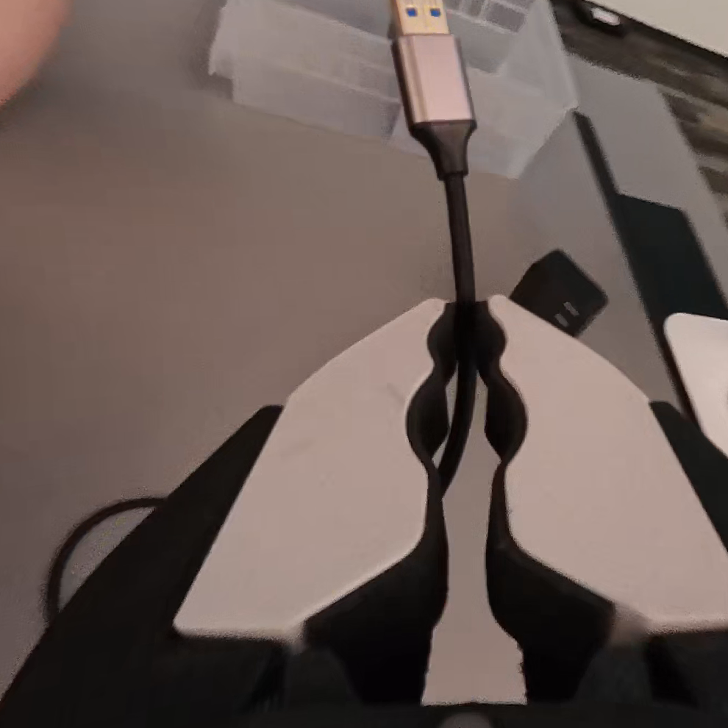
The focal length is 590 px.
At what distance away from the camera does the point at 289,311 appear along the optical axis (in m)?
0.418

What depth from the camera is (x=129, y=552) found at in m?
0.080

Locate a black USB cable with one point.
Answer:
[460, 238]

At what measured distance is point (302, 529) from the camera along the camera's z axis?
78 millimetres

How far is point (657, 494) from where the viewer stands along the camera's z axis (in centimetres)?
7.4

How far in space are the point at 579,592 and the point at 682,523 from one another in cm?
1.7

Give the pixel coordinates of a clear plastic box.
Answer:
(319, 17)

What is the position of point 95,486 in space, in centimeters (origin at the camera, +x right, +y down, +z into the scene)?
(-12.9, 6.0, 33.3)

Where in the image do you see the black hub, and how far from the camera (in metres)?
(559, 295), 0.351 metres

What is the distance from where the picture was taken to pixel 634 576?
0.213 feet

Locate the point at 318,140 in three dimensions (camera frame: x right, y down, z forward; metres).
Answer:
(-0.034, -0.195, 0.523)

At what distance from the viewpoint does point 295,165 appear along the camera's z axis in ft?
1.631

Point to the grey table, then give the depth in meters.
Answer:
[90,245], 0.409 meters

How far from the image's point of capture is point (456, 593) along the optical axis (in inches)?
13.44

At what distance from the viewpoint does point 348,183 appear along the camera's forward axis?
50.2 centimetres

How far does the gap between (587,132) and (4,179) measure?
1.858 feet
